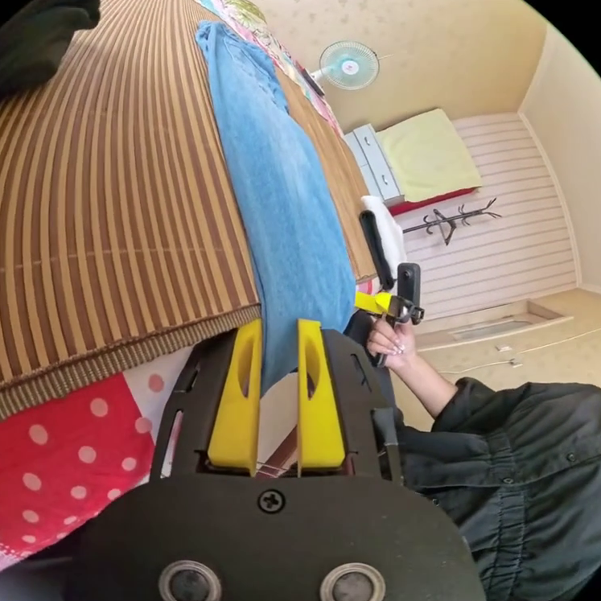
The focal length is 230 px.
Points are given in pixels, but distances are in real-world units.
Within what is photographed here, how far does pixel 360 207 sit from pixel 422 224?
2297 mm

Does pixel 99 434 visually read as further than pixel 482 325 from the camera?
No

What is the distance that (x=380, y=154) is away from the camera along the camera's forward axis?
240.5cm

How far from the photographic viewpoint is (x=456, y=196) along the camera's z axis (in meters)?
2.46

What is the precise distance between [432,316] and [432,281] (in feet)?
1.67

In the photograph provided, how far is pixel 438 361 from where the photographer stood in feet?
5.92

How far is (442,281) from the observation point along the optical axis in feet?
9.31

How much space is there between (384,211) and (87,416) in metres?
1.20

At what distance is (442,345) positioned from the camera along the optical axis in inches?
84.40

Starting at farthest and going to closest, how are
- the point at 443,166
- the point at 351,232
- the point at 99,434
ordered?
the point at 443,166 → the point at 351,232 → the point at 99,434

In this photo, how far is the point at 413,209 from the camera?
2.78m

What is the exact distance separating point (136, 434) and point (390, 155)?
10.927ft

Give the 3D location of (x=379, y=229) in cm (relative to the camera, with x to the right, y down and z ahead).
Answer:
(36.5, -33.0, 100.0)

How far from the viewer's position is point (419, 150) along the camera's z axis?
232.1 centimetres

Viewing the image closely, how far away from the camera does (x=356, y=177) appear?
125.9 cm

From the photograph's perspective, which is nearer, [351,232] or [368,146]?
[351,232]

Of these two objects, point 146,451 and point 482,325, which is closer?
point 146,451

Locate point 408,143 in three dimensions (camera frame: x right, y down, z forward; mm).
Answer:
(1392, -2016, 2360)

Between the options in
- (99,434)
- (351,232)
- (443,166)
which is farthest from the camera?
(443,166)

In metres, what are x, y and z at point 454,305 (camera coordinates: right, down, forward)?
(2.181, 0.016, 2.823)

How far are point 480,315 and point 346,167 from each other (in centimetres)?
292.3

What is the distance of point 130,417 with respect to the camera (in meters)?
0.09

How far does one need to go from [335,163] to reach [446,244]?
8.069 ft
